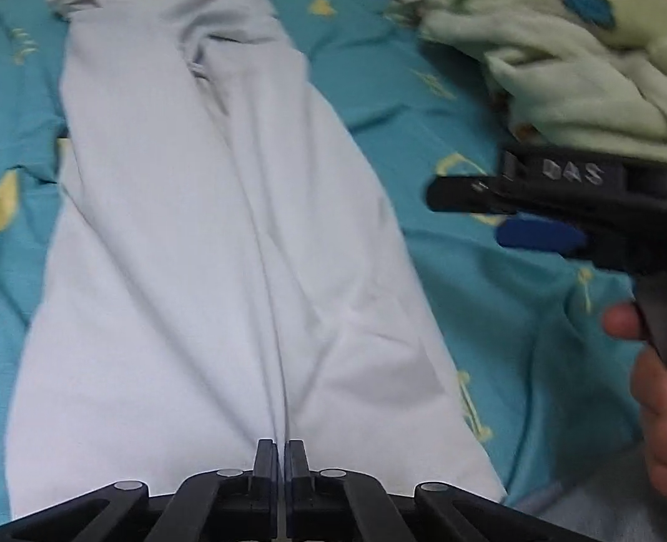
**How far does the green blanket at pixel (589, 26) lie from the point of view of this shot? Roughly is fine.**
38 cm

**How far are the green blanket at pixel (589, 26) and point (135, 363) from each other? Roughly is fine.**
50 cm

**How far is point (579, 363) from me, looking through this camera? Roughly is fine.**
31 cm

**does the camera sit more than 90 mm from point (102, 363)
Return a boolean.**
True

